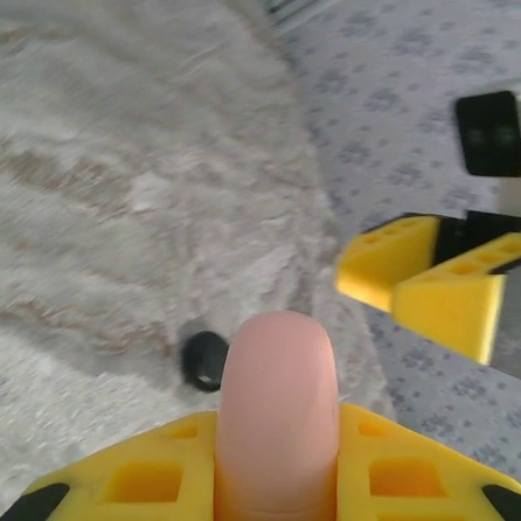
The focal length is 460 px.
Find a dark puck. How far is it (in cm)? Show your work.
Location: (200, 360)
Edges: (196, 386), (208, 330)
Span in the image = sqrt((208 - 196)^2 + (386 - 330)^2) = 57 px
Real span ≈ 4.5 cm
Depth = focal length * real span / span in the image = 460 * 4.5 / 57 = 36.3 cm
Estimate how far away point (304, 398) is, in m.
0.069
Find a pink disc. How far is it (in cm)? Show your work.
Location: (278, 416)
Edges: (219, 426), (339, 429)
Span in the image = sqrt((339 - 219)^2 + (429 - 426)^2) = 120 px
Real span ≈ 1.9 cm
Depth = focal length * real span / span in the image = 460 * 1.9 / 120 = 7.3 cm
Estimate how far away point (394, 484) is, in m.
0.071
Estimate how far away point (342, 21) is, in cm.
68.4
